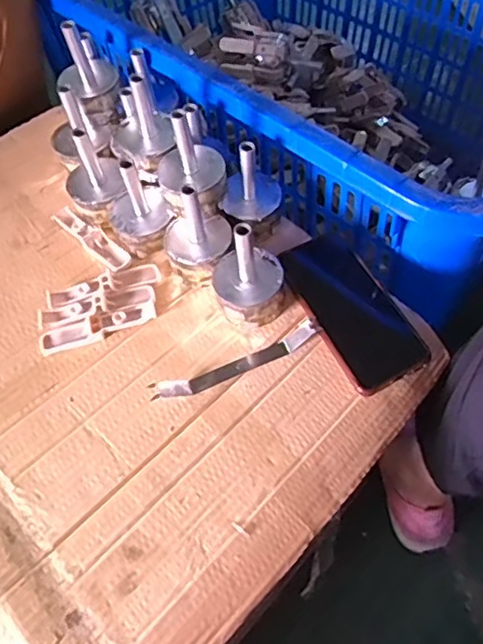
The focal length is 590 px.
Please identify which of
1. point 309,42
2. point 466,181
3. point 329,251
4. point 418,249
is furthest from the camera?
point 309,42

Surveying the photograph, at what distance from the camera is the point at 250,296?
1.719 feet

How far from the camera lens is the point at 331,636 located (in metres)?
0.728

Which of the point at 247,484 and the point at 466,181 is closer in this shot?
the point at 247,484

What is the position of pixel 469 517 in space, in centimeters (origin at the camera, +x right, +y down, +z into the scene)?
(27.6, 23.2, 73.1)

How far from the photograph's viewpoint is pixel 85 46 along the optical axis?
2.026 feet

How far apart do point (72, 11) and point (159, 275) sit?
337 mm

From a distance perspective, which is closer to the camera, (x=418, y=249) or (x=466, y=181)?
(x=418, y=249)

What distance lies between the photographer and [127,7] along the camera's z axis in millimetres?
997

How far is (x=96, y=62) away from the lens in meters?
0.627

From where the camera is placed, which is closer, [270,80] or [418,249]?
[418,249]

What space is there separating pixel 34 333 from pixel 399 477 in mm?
414

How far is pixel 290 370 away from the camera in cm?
52.9

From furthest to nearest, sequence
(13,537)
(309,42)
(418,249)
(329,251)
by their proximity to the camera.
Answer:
(309,42), (329,251), (418,249), (13,537)

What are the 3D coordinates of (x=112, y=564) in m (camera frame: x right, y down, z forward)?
(-0.087, 0.165, 0.461)

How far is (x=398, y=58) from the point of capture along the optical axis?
106.3cm

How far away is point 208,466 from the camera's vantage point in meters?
0.491

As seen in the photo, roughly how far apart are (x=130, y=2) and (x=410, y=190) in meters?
0.760

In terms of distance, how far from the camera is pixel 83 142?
56.3cm

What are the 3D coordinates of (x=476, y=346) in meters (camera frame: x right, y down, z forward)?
(0.203, 0.020, 0.501)

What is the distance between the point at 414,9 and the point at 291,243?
64.6cm

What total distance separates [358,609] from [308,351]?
0.362 meters

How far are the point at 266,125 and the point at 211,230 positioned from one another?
0.113 meters
